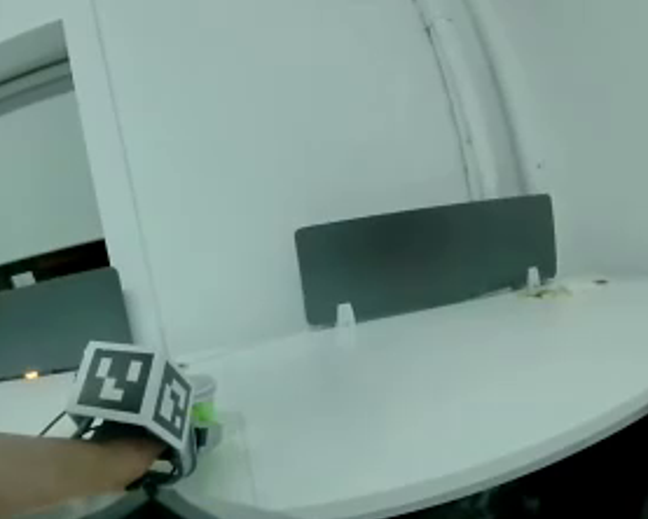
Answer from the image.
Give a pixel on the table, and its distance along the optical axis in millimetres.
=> column 469, row 393, 481 millimeters
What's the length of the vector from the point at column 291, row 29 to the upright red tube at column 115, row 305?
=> There isn't an upright red tube in this view.
